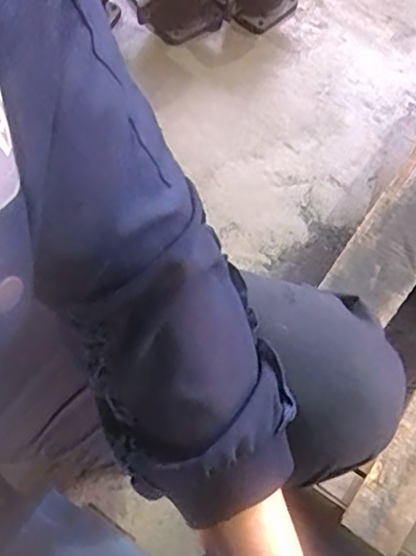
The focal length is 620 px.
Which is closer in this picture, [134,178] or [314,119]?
[134,178]

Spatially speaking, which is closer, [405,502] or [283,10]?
[405,502]

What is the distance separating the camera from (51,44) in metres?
0.216

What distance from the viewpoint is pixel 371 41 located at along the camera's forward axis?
109.5cm

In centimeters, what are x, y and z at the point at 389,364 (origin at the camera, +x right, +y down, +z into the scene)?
(11.4, 5.4, 38.4)

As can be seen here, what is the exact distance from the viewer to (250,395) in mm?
333

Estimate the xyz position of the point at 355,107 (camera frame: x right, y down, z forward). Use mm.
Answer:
(242, -278, 1019)

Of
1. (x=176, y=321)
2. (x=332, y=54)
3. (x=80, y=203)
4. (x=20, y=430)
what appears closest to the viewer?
(x=80, y=203)

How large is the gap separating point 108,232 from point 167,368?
3.31 inches

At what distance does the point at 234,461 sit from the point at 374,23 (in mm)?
1002

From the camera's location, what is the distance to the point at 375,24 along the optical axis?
1111 mm

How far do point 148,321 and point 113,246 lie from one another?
5.0 centimetres

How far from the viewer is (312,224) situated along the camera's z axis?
913 millimetres

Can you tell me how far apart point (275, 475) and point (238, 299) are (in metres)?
0.103

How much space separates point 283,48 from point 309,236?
1.225ft

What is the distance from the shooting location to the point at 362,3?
3.722 ft

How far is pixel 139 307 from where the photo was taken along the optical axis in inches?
12.94

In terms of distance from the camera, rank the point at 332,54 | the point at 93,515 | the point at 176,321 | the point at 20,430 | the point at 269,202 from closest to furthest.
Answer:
1. the point at 176,321
2. the point at 20,430
3. the point at 93,515
4. the point at 269,202
5. the point at 332,54

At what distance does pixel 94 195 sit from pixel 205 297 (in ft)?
0.303

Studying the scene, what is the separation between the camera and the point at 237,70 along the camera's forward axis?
1.050m

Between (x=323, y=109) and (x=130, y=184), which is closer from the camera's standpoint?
(x=130, y=184)

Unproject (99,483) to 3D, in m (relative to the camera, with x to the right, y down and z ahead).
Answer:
(-0.132, 0.249, 0.739)

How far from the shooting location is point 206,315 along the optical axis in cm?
33.5
